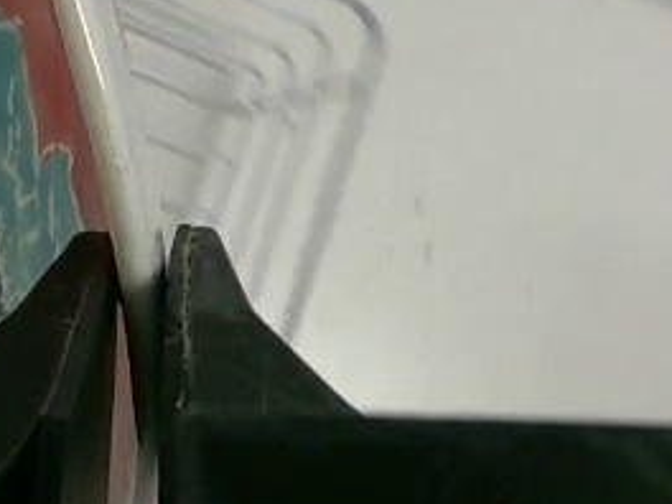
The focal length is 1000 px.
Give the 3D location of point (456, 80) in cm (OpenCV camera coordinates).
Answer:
(7.0, -10.2, 59.7)

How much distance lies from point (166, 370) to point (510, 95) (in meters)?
0.541

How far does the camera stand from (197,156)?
518mm

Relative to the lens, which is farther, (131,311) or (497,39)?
(497,39)

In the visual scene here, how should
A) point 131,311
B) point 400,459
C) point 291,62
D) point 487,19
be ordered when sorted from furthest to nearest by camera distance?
1. point 487,19
2. point 291,62
3. point 131,311
4. point 400,459

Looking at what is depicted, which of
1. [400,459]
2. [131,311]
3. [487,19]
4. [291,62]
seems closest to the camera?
[400,459]

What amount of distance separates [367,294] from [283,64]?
13.4 centimetres

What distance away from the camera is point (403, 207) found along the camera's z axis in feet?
1.887

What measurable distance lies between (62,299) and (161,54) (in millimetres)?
420

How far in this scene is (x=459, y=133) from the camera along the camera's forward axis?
23.46 inches

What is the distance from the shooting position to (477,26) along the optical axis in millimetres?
607

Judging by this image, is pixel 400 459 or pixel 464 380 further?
pixel 464 380

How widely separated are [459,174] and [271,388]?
514 mm

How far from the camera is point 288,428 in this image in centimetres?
3.6

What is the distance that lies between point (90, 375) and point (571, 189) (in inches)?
21.92

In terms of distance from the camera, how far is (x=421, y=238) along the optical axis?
22.81 inches

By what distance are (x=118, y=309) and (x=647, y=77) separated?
597 mm

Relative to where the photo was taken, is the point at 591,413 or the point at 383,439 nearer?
the point at 383,439

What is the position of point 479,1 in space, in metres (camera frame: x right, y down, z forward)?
(0.086, -0.152, 0.609)

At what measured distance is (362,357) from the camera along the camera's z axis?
0.558 m

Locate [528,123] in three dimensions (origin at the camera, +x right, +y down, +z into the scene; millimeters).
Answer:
(114, -79, 619)

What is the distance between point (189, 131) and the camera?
20.35 inches

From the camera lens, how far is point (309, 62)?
1.811 feet
